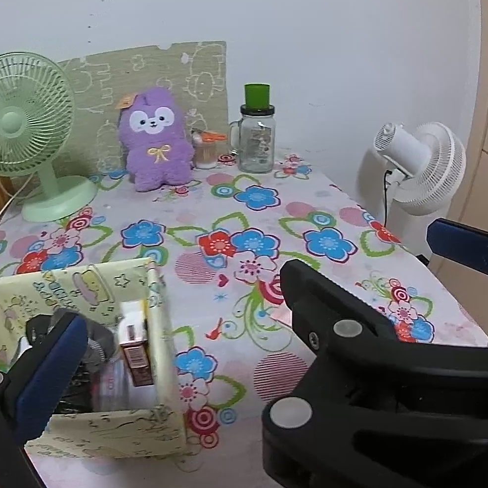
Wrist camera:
Comparing how far the pale yellow fabric box and the purple plush toy are from the camera, the farther is the purple plush toy.
The purple plush toy measures 5.3 inches across.
In the comparison between the green desk fan and the green lid, the closer to the camera is the green desk fan.
Seen from the camera, the small carton lies at a depth of 8.8 inches.
The distance from the small carton located at (135, 351) to the green lid located at (257, 96) is 20.5 inches.
